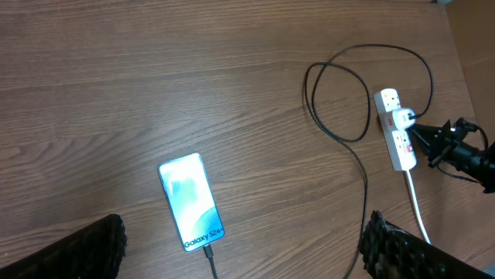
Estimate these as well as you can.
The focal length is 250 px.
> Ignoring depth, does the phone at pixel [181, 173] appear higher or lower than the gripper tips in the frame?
higher
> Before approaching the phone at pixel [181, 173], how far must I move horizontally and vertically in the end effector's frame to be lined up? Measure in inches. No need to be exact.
left: 5 in, then down: 7 in
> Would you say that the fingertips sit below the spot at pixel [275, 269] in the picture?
no
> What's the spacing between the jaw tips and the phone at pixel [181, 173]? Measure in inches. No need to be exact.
14 in
